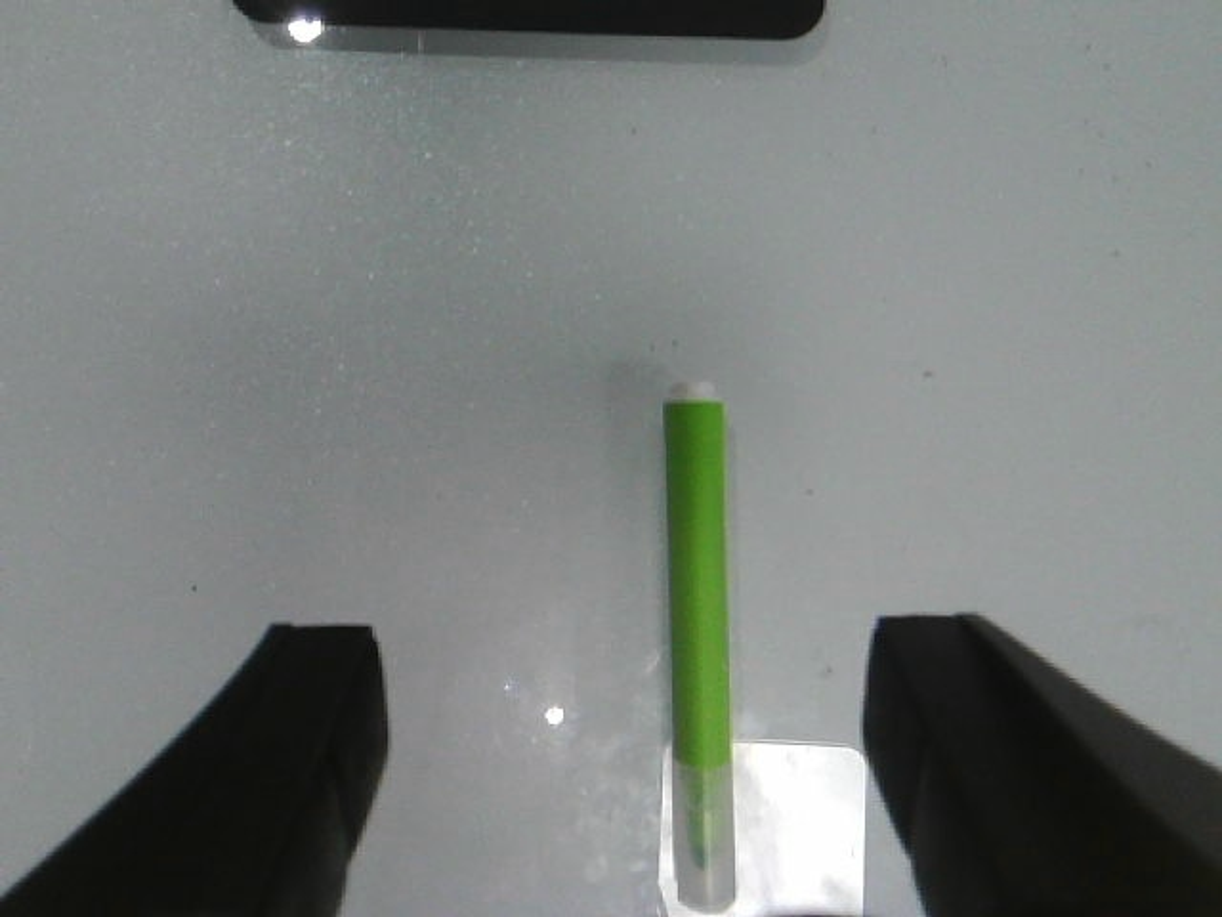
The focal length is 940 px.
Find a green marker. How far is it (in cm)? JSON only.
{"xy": [701, 763], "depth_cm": 23.9}
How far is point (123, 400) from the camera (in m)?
0.256
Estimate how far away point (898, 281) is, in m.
0.258
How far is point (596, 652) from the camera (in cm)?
25.4
